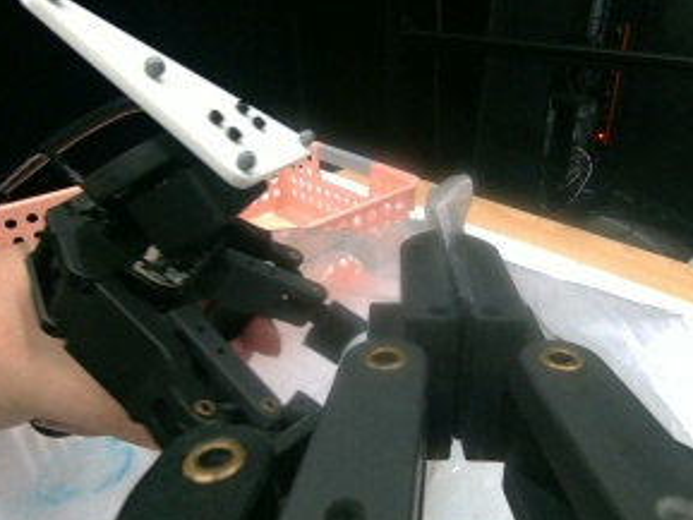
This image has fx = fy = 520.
Query: Compared with pixel (34,264), is pixel (607,27) farther from the camera? Yes or no?
Result: Yes.
Query: need distance pixel (169,73) to pixel (607,27)
Answer in a sentence.
Result: The distance is about 76.5 inches.
Query: Of pixel (579,231) and pixel (5,3), which lies nearer to the camera? Answer in a sentence.
Result: The nearer one is pixel (579,231).
Query: Give me the direct distance from pixel (104,502) to pixel (384,346). Tell me briefly.
Result: Somewhere around 10.7 inches.
Query: What's the range from the camera to pixel (104,502)? Tell me briefly.
Result: Somewhere near 11.2 inches.
Query: Straight-line distance, pixel (5,3) to pixel (579,231)? Answer in a sentence.
Result: My estimate is 39.8 inches.
Query: how far away is pixel (384,346) from the camera in this shot
Tell me briefly.
Result: Approximately 2.9 inches.
Query: Estimate depth: pixel (169,73). Answer in a sentence.
Result: I'd estimate 6.1 inches.
